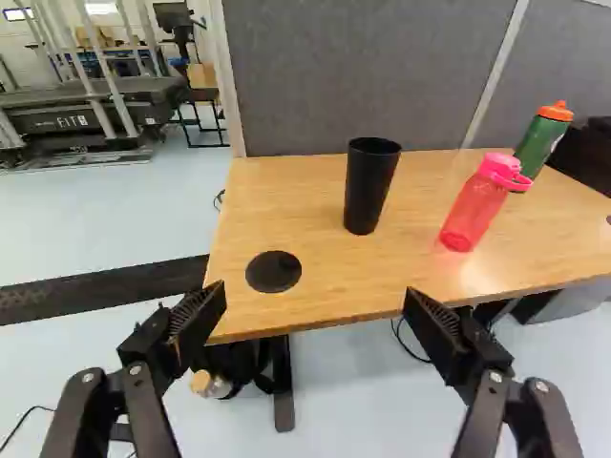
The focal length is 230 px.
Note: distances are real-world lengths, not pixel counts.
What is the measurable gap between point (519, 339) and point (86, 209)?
2.784 metres

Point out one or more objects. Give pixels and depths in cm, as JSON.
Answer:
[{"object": "flat wooden tabletop", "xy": [286, 205], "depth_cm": 53.8}, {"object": "cylindrical plastic bottle", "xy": [473, 212], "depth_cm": 37.8}, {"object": "tapered tumbler", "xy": [368, 187], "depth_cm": 38.2}, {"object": "tall green bottle", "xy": [539, 145], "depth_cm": 53.6}]

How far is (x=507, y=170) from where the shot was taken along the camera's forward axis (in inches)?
12.92

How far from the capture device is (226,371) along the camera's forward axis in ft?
2.463

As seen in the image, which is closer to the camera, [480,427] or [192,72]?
[480,427]

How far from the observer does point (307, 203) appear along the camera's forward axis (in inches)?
21.54

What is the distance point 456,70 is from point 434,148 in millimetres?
251

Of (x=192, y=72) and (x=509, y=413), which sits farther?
(x=192, y=72)

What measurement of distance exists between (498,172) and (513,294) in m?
0.198

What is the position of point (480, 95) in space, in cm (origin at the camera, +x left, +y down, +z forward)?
(-57.9, -49.9, 77.8)

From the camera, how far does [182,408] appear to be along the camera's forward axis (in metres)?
0.796

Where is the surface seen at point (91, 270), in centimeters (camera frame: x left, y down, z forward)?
(122.8, 17.1, 123.9)

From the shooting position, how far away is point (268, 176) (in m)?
0.654

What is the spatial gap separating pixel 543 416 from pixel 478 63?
0.990 meters

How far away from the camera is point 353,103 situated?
73.2cm

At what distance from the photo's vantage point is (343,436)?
0.761 meters

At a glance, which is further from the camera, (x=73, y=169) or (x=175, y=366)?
(x=73, y=169)

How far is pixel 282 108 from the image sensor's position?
71.9cm
